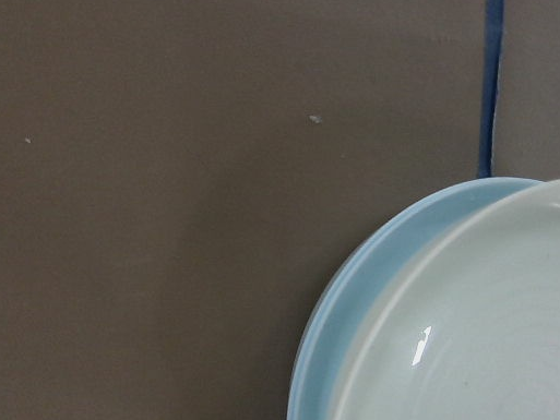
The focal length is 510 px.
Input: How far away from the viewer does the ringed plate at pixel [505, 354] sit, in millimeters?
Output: 173
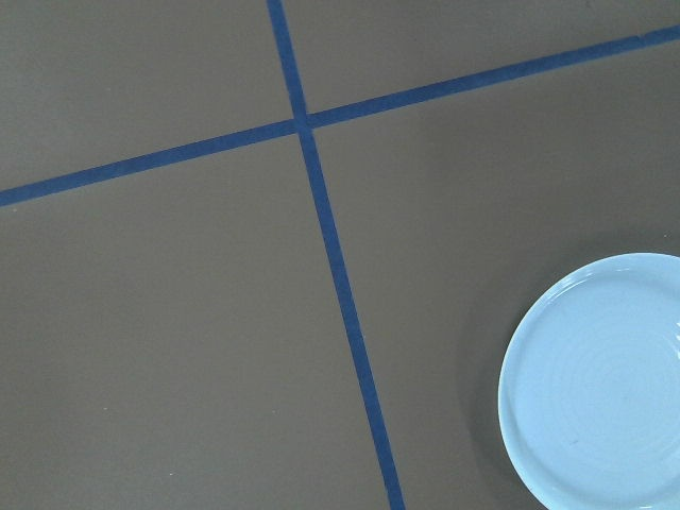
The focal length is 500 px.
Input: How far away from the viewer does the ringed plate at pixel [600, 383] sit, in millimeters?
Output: 342
